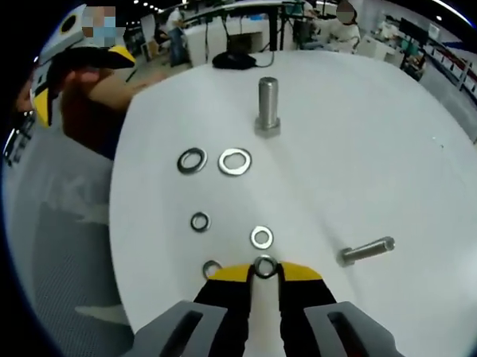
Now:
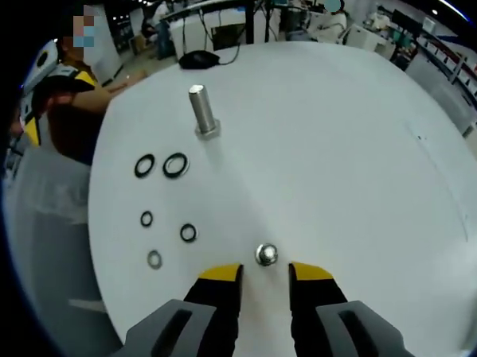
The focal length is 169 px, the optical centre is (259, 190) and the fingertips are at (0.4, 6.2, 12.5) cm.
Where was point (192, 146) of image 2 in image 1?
[250, 143]
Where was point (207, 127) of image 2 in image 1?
[269, 124]
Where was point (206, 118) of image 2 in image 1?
[270, 115]
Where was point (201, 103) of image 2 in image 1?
[269, 97]
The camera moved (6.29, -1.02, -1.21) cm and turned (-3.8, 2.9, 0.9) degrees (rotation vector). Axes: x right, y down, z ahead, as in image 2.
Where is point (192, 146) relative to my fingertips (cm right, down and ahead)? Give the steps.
In image 1: (250, 143)
Lens distortion: too large to triangulate
Depth by eye ≈ 19.3 cm
Right of the camera ≈ -8.3 cm
Down from the camera ≈ -5.4 cm
From the fingertips = (right, down, depth) − fingertips = (-8.3, -5.4, 19.3) − (0.4, 6.2, 12.5) = (-8.7, -11.6, 6.8) cm
Between the fingers? no
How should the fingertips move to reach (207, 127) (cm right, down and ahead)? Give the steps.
In image 1: (269, 124)
Lens distortion: too large to triangulate
Depth by eye ≈ 18.4 cm
Right of the camera ≈ -6.2 cm
Down from the camera ≈ -7.4 cm
From the fingertips = (right, down, depth) − fingertips = (-6.2, -7.4, 18.4) − (0.4, 6.2, 12.5) = (-6.6, -13.6, 5.9) cm
Between the fingers? no
